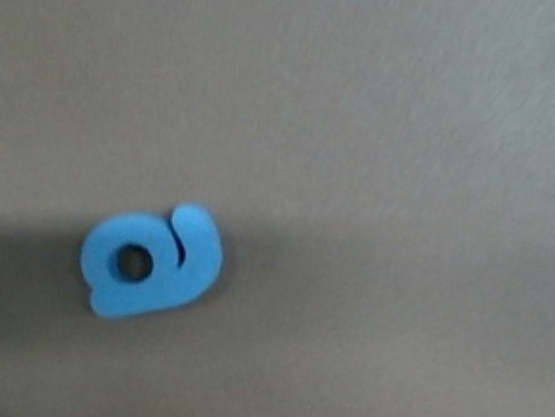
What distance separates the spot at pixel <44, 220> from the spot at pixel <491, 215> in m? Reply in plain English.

The spot at pixel <44, 220> and the spot at pixel <491, 215> are 0.111 meters apart.

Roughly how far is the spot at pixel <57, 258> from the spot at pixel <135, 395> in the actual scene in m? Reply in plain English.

The segment joining the spot at pixel <57, 258> and the spot at pixel <135, 395> has a length of 0.040 meters.

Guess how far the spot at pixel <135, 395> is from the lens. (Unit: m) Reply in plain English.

The depth of the spot at pixel <135, 395> is 0.187 meters.

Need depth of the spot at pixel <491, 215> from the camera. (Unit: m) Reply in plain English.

From the viewpoint of this photo, the spot at pixel <491, 215> is 0.177 meters away.

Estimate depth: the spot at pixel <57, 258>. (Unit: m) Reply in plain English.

The distance from the camera to the spot at pixel <57, 258> comes out to 0.187 meters.

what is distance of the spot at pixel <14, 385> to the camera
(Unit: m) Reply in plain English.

The spot at pixel <14, 385> appears at a camera distance of 0.190 meters.

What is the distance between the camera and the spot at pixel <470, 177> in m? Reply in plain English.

The spot at pixel <470, 177> sits 0.177 meters from the camera.

